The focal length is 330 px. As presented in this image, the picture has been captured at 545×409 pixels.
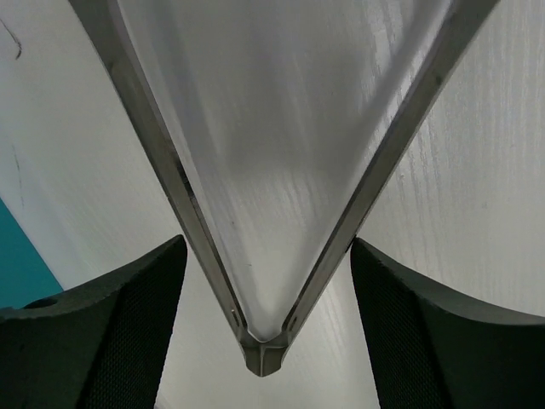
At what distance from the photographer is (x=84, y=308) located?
0.070m

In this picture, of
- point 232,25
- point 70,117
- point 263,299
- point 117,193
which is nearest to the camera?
point 232,25

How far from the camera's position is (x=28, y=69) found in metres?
0.138

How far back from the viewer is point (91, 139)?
0.502 ft

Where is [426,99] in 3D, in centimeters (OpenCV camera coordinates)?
(6.2, -4.3, 13.5)

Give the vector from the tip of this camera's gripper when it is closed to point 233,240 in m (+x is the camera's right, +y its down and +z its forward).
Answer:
(-0.019, 0.002, 0.031)

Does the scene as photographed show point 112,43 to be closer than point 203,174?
Yes

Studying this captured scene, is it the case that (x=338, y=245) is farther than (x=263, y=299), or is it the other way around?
(x=263, y=299)

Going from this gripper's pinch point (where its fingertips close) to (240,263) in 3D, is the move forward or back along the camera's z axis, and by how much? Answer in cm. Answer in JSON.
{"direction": "forward", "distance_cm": 4.0}

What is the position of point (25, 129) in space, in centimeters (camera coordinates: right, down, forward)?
(-11.5, -3.4, 15.2)

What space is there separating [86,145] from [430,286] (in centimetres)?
15.4

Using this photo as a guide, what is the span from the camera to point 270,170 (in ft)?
0.512

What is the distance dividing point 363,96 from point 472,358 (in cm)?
10.4

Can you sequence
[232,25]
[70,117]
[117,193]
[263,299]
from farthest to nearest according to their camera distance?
[263,299] > [117,193] > [70,117] > [232,25]

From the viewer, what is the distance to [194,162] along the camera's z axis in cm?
15.6

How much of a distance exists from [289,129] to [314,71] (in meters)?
0.026

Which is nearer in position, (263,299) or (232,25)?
(232,25)

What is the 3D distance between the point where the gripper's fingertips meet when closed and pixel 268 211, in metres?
0.024

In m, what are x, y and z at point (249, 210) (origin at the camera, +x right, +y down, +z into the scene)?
(-0.012, 0.003, 0.169)

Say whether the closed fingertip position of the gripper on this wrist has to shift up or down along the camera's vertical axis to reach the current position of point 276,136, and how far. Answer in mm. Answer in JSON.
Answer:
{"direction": "up", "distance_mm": 48}

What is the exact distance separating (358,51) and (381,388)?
12.0 cm

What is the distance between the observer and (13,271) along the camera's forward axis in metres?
0.178

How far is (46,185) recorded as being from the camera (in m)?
0.168

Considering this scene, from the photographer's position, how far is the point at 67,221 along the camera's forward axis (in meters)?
0.180

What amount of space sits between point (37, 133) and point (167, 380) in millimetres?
205

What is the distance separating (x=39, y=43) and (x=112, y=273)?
102 mm

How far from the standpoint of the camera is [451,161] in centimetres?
14.8
